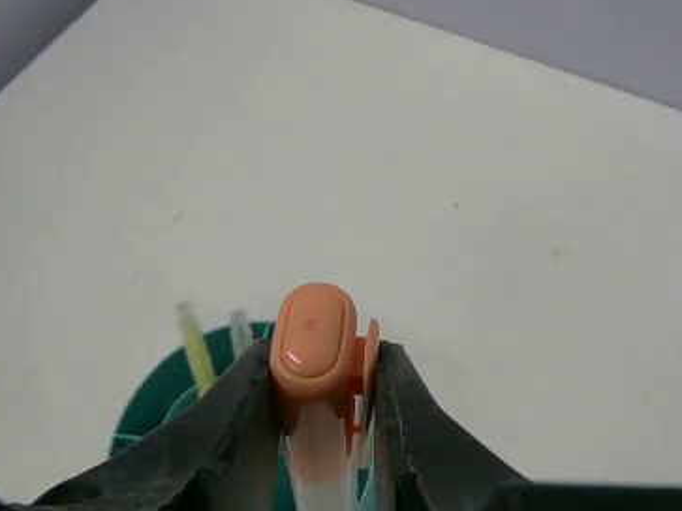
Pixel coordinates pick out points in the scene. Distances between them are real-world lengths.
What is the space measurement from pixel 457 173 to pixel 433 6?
159mm

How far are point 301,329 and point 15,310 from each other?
524 mm

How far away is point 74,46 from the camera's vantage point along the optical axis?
29.99 inches

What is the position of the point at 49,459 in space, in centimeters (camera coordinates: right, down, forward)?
(-20.0, 14.0, 50.7)

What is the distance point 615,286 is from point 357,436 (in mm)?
362

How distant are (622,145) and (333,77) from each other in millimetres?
248

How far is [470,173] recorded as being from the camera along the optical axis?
54.5cm

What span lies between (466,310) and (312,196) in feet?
0.52

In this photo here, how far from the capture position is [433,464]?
8.4 centimetres

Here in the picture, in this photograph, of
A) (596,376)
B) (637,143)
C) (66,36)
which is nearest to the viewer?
(596,376)

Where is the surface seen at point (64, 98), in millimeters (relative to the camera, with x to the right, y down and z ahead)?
(-268, -153, 722)

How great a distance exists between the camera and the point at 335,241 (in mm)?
546

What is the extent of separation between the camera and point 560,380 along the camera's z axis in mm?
446

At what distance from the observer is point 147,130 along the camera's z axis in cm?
66.4

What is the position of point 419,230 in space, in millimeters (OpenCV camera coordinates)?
(57, -18, 531)

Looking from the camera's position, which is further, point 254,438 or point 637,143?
point 637,143

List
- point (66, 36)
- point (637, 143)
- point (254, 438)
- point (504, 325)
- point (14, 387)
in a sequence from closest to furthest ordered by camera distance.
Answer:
point (254, 438), point (504, 325), point (637, 143), point (14, 387), point (66, 36)

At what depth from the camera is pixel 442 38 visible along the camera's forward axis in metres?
0.62

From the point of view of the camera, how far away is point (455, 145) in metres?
0.56

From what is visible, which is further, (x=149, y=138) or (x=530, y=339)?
(x=149, y=138)

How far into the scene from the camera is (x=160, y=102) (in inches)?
26.81

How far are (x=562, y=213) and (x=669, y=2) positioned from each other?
148 mm
